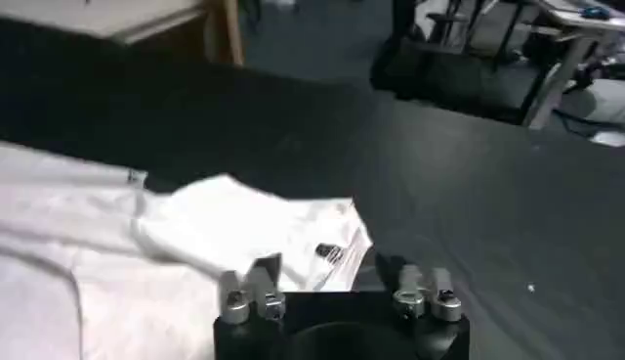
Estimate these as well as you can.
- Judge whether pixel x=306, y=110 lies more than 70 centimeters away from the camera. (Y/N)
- N
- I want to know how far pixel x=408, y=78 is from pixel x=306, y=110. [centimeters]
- 109.9 centimeters
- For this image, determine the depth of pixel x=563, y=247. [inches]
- 13.6 inches
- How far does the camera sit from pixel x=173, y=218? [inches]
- 12.5 inches
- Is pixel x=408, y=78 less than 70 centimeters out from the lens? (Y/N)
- N
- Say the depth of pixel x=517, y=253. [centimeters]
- 33.4 centimeters
